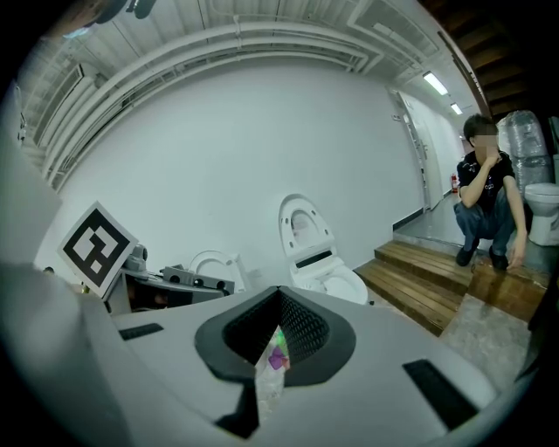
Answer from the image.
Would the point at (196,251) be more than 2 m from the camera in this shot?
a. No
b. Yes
a
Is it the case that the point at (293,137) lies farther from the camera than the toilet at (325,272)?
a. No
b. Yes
b
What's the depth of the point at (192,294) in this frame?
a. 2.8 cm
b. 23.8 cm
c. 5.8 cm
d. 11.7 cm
d
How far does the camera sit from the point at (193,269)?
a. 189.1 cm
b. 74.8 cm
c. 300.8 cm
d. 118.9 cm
b
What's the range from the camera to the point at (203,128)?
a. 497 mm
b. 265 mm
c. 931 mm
c
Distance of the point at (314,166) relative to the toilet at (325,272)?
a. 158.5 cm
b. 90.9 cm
b
